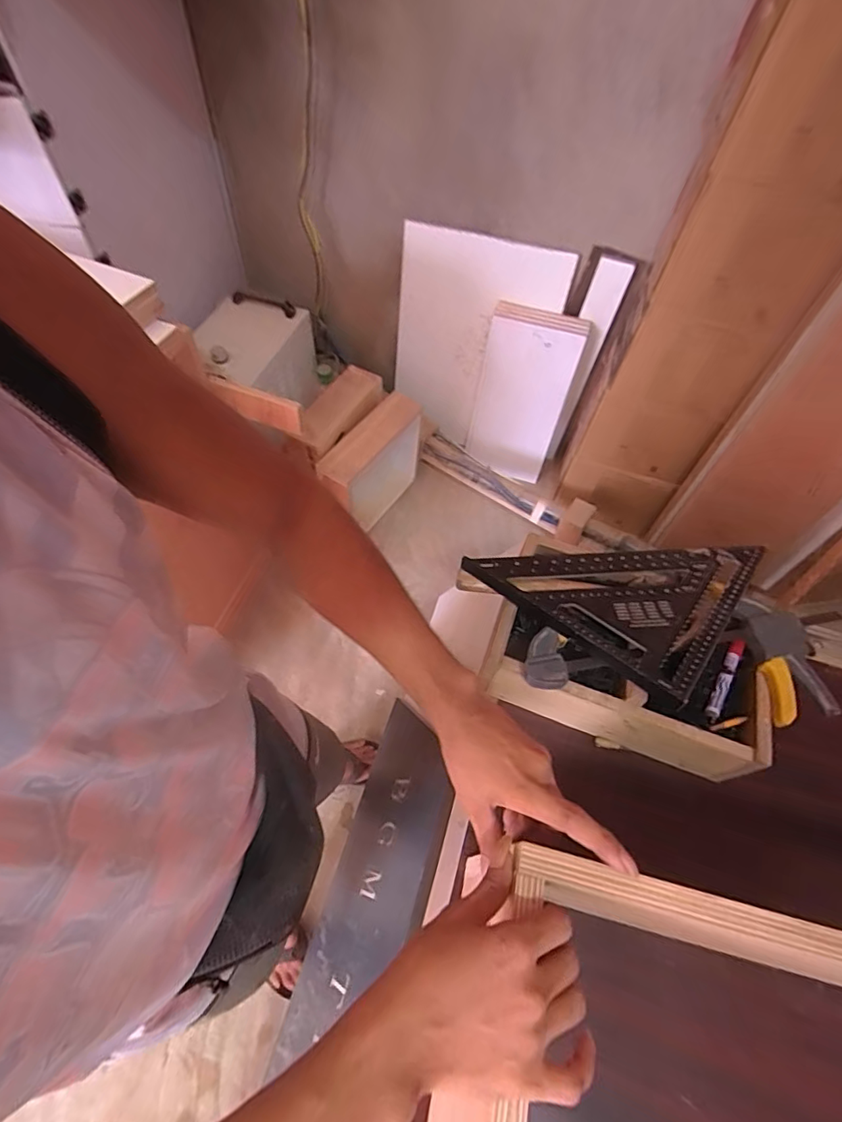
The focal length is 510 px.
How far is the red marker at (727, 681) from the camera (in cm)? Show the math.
Edge pixels: (740, 639), (708, 722)
Real size across the line of sight ≈ 11.3 cm
Size in pixels = √((740 - 708)² + (722 - 639)²) = 89 px
Depth = focal length · real size / size in pixels = 510 · 11.3 / 89 = 64.8 cm
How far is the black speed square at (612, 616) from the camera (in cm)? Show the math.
Edge pixels: (461, 563), (763, 555)
Real size across the line of sight ≈ 40.6 cm
Size in pixels = √((763 - 461)² + (563 - 555)²) = 302 px
Depth = focal length · real size / size in pixels = 510 · 40.6 / 302 = 68.6 cm
